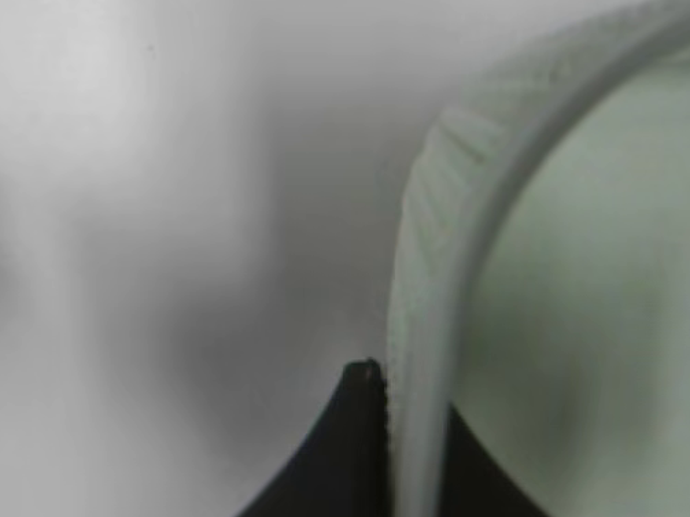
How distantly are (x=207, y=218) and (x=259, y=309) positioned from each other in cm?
3.2

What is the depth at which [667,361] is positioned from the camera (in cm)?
17.6

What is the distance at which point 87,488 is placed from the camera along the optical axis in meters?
0.212

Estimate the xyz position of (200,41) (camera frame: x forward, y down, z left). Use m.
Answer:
(0.172, -0.055, 0.036)

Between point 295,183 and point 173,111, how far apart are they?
3.7 centimetres

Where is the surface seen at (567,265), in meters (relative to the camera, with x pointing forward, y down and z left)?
(0.168, 0.002, -0.056)

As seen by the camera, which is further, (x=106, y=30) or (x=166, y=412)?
(x=166, y=412)

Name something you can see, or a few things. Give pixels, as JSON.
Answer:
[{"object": "basket wall", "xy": [414, 314]}]

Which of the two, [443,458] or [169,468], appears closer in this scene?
[443,458]

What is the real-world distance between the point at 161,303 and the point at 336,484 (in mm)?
126

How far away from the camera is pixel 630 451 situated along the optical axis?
18.0 centimetres

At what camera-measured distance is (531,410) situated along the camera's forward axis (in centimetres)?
17.5

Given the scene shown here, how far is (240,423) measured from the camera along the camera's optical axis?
21.4cm

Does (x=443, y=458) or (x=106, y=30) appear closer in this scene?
(x=443, y=458)

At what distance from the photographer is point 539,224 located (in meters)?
0.166

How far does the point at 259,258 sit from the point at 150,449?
2.73 inches

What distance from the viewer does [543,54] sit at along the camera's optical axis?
0.606 feet

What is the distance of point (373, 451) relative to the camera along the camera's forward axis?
0.093 metres
